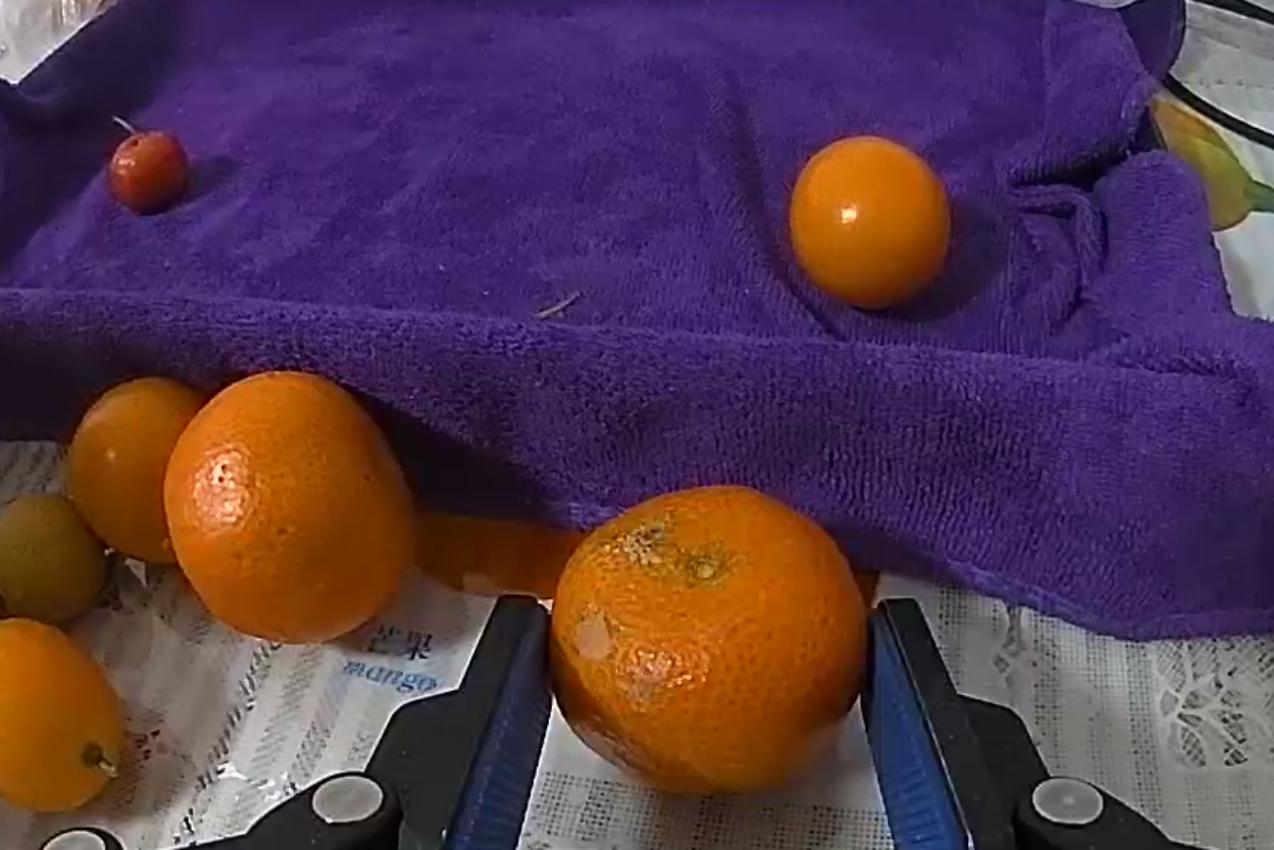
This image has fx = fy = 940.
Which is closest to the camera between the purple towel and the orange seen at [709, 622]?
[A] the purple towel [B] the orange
[B] the orange

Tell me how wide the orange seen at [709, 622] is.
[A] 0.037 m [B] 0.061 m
[A] 0.037 m

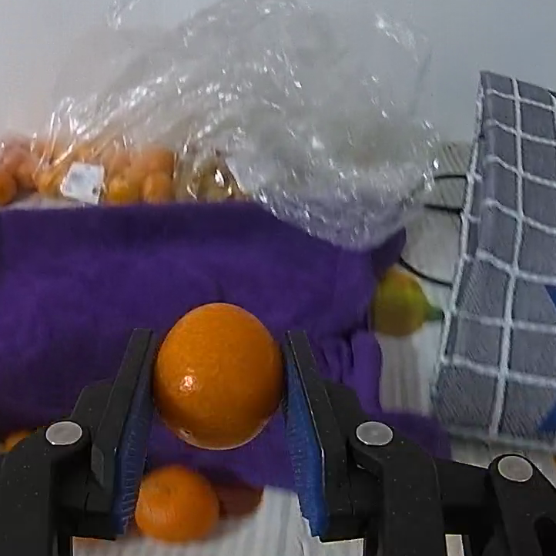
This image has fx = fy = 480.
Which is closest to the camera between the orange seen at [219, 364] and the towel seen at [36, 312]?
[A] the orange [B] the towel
[A] the orange

